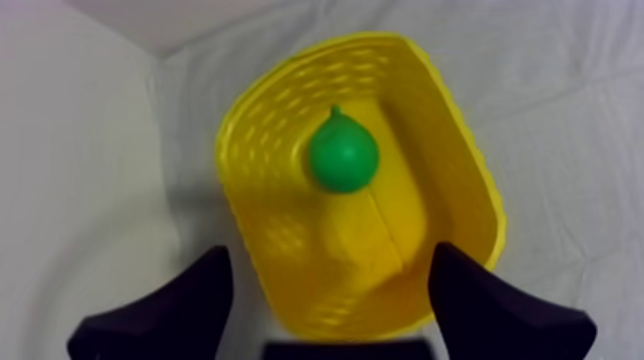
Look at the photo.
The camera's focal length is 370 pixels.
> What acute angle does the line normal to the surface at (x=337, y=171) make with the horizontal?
~61°
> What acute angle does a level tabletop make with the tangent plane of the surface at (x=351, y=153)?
~23°
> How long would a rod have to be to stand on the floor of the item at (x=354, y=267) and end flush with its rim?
~115 millimetres
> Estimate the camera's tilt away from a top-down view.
~18°
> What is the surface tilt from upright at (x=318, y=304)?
~16°
